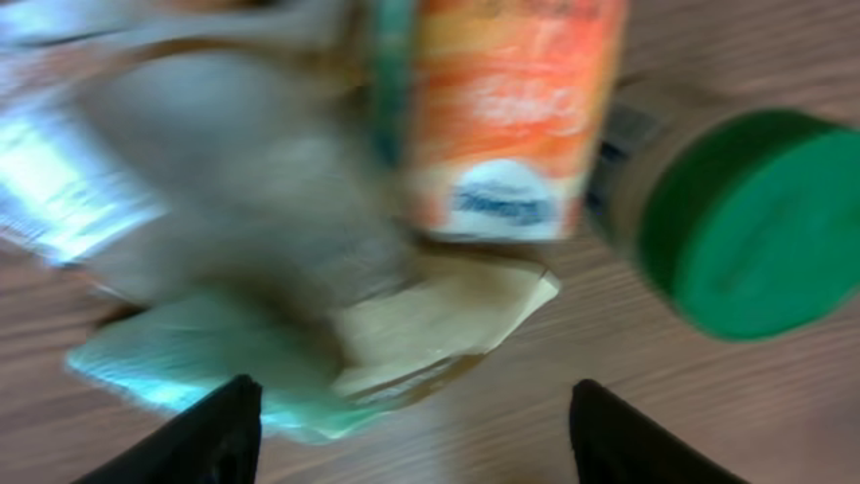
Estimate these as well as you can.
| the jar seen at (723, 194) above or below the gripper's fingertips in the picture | above |
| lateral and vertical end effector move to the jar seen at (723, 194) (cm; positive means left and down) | [-7.5, -3.6] |
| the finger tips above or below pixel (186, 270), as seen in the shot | below |
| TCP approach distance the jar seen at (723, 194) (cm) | 3.4 |
